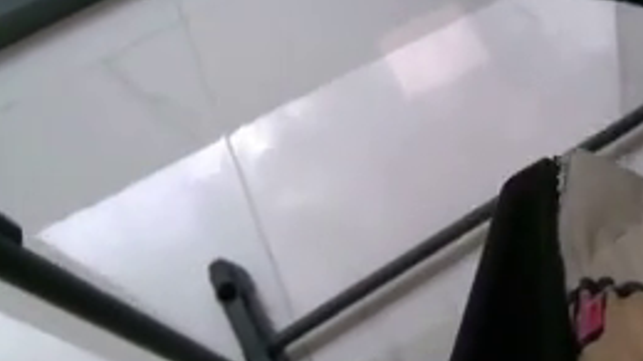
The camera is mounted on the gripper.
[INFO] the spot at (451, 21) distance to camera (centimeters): 107.8
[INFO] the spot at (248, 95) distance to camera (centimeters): 113.0
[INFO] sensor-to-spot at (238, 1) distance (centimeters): 121.9
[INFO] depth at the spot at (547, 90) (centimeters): 97.8
